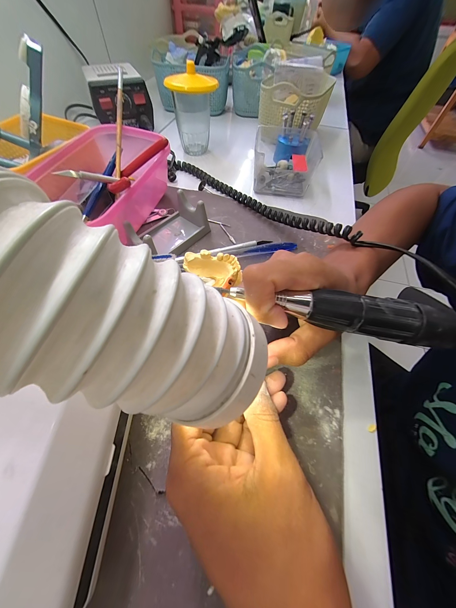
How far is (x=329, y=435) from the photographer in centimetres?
17.4

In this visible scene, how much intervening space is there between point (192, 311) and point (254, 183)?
0.34 meters

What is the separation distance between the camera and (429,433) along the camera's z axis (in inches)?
9.59

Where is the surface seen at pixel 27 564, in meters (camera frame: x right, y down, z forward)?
(-0.085, 0.111, 0.093)

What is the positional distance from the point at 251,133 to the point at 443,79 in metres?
0.90

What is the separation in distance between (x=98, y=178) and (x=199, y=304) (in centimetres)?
27.2

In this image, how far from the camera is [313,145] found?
13.58 inches

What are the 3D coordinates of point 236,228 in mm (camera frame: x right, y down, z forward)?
(12, -105, 305)

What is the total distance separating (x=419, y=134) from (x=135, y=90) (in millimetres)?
2667

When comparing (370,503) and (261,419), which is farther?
(370,503)

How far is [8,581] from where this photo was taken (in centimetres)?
8.8

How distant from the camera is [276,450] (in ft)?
0.37

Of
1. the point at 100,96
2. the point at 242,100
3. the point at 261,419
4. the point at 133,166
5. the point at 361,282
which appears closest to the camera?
the point at 261,419

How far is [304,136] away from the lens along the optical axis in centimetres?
36.9

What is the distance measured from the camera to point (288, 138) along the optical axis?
37.3 centimetres

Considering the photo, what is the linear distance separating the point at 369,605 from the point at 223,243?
317mm

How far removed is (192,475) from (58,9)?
1047mm

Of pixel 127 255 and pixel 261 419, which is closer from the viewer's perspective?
pixel 127 255

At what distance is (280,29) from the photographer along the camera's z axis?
0.90 metres

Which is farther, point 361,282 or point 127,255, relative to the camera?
point 361,282

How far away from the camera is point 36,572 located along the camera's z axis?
94 millimetres

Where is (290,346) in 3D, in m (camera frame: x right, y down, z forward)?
(0.042, 0.029, 0.150)

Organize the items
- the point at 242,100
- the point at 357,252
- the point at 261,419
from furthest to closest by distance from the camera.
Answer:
the point at 242,100
the point at 357,252
the point at 261,419
